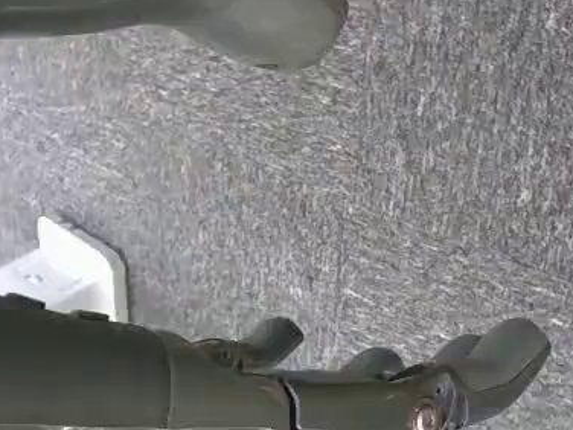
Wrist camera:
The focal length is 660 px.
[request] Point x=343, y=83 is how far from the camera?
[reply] ~780 mm
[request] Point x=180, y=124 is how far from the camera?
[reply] ~1027 mm
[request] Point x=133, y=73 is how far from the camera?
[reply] ~1085 mm
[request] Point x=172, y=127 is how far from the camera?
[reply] ~1045 mm
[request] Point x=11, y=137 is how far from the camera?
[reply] ~1458 mm
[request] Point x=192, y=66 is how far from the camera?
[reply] ~975 mm
